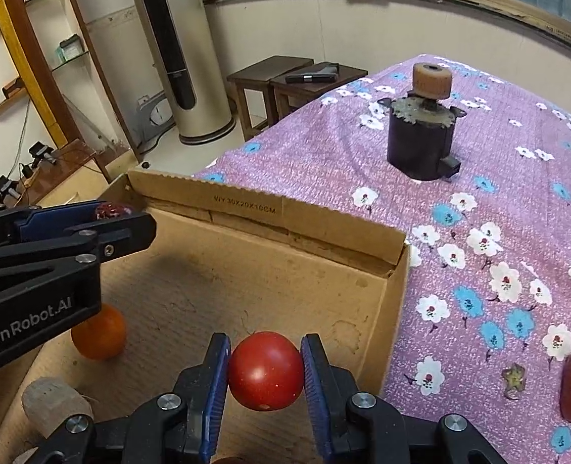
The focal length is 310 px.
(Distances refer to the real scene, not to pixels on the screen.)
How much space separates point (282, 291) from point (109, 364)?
0.369 ft

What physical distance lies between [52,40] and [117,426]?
1978 millimetres

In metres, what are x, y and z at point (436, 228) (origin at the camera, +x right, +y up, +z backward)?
(0.107, 0.004, -0.202)

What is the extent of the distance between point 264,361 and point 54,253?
0.081 metres

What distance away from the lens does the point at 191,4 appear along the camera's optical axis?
131.0 centimetres

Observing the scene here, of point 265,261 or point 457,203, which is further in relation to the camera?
point 457,203

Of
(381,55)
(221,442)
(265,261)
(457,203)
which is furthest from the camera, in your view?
(381,55)

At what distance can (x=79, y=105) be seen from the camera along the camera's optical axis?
1.462m

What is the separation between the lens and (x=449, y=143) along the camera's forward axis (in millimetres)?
224

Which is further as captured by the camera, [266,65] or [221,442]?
[266,65]

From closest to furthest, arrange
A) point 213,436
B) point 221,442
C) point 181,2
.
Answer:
point 213,436, point 221,442, point 181,2

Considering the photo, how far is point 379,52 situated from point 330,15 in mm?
283

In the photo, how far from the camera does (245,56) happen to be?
163.9 cm

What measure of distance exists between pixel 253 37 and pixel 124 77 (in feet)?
2.660

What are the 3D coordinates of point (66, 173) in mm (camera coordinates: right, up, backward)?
(-1103, 332, -1287)

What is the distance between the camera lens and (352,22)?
1108 millimetres

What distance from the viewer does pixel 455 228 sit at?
0.632 feet

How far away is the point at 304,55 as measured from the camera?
4.574ft

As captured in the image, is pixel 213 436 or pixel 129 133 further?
pixel 129 133

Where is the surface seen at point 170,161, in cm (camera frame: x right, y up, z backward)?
(-68.1, 43.5, -175.6)

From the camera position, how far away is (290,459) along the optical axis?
117mm

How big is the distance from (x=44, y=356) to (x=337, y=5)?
1.491 metres

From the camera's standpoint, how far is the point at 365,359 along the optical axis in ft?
0.482
